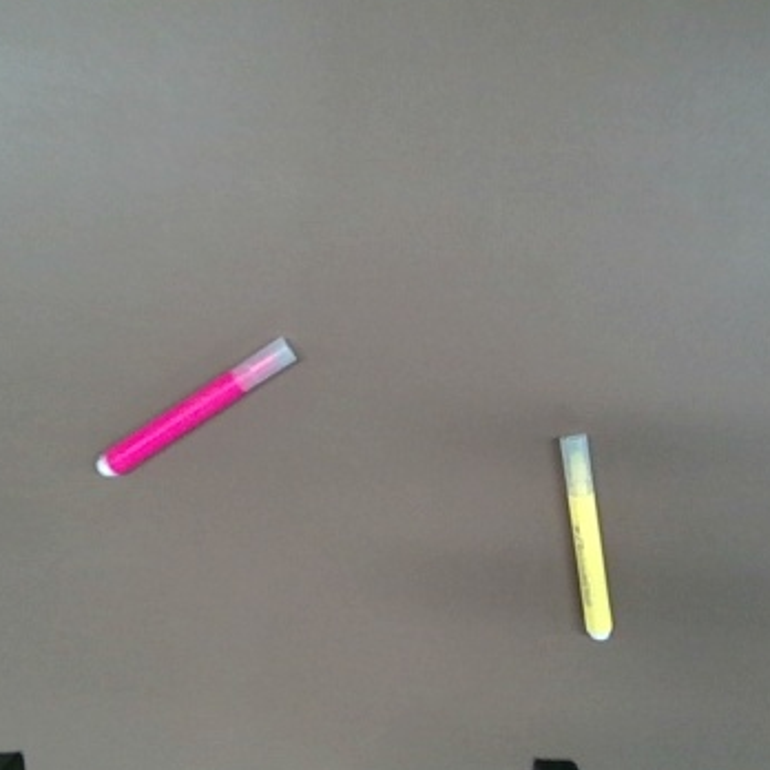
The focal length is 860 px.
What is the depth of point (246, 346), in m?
0.493
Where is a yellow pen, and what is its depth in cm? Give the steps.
Location: (571, 445)
Endpoints: (573, 437), (601, 641)
Size in pixels = sqrt((601 - 573)**2 + (641 - 437)**2) = 206 px
Physical size ~ 13.2 cm
Distance = focal length * physical size / size in pixels = 860 * 13.2 / 206 = 55.1 cm
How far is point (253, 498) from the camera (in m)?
0.518
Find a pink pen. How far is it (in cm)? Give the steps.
Location: (217, 394)
Endpoints: (100, 472), (290, 347)
Size in pixels = sqrt((290 - 100)**2 + (472 - 347)**2) = 227 px
Physical size ~ 13.4 cm
Distance = focal length * physical size / size in pixels = 860 * 13.4 / 227 = 50.8 cm
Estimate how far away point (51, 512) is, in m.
0.518
